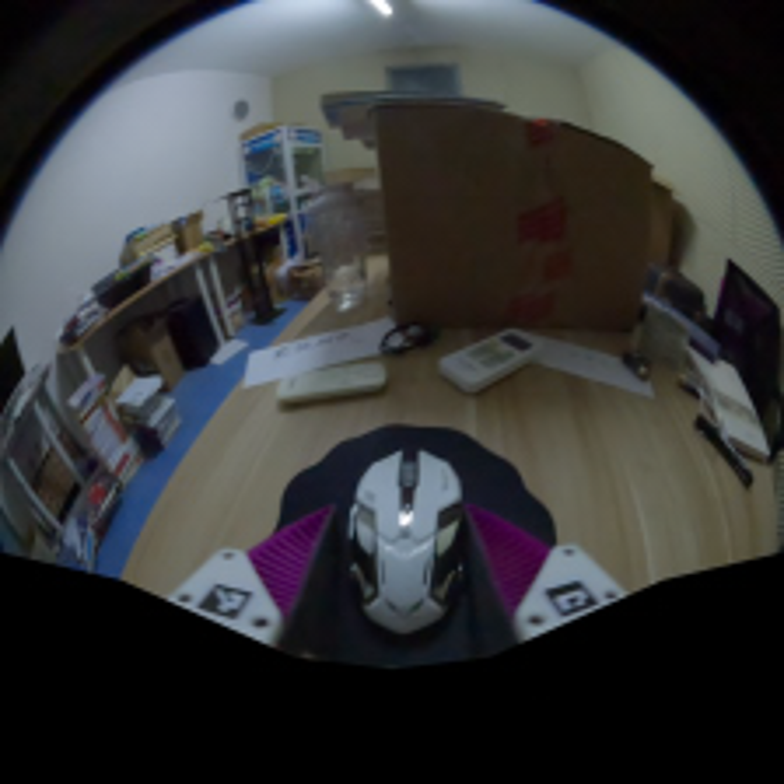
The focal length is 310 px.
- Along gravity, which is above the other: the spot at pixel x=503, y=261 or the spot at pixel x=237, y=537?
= spot at pixel x=503, y=261
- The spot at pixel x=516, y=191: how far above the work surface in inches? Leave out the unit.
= 7.7
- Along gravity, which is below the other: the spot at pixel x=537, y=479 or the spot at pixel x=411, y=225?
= spot at pixel x=537, y=479
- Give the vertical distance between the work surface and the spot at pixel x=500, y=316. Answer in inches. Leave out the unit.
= 0.7
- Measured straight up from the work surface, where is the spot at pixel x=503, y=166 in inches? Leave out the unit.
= 8.9
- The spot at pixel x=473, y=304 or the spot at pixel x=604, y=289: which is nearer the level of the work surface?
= spot at pixel x=473, y=304
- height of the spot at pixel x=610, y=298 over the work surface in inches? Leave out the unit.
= 2.2
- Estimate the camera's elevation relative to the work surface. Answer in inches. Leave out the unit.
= 8.0
